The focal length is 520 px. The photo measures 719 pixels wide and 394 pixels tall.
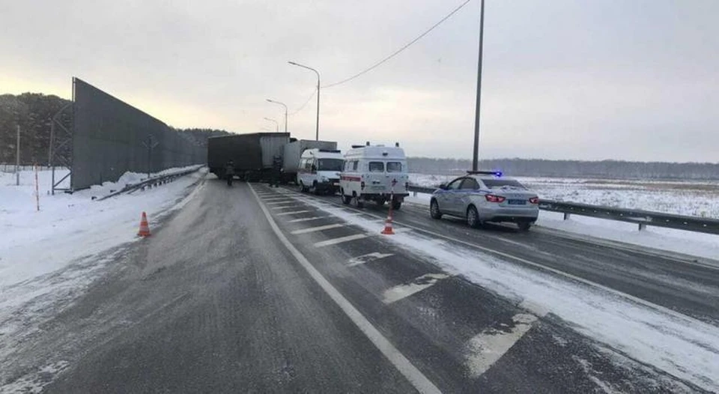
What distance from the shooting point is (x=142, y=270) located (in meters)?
8.21

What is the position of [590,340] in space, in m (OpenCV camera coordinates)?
(2.31, 1.43, 5.14)

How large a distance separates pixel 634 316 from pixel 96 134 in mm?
22808

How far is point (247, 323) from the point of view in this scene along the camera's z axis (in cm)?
548

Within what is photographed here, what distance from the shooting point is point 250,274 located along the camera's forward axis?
7887 millimetres

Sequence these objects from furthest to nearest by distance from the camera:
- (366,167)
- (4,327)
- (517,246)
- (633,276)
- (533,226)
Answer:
(366,167) → (533,226) → (517,246) → (633,276) → (4,327)

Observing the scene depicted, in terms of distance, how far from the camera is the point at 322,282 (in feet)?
24.3

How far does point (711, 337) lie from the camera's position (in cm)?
532

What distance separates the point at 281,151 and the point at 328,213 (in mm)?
23777

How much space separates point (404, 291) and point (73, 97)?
17.9 m

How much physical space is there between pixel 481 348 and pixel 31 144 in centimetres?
8969

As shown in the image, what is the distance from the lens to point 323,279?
301 inches

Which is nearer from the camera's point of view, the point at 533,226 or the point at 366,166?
the point at 533,226

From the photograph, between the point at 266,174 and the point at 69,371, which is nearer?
the point at 69,371

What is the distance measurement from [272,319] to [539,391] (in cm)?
287

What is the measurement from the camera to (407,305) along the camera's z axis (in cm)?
630

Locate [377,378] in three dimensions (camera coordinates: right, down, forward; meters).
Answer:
(0.15, 1.45, 4.11)

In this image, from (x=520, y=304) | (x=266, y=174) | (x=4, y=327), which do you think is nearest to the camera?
(x=4, y=327)

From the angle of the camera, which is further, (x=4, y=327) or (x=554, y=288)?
(x=554, y=288)

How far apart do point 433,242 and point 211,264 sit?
517 centimetres

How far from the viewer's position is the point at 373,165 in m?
20.6

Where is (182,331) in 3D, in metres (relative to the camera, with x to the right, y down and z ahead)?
(-1.79, 1.36, 5.22)

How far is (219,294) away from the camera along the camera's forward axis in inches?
264
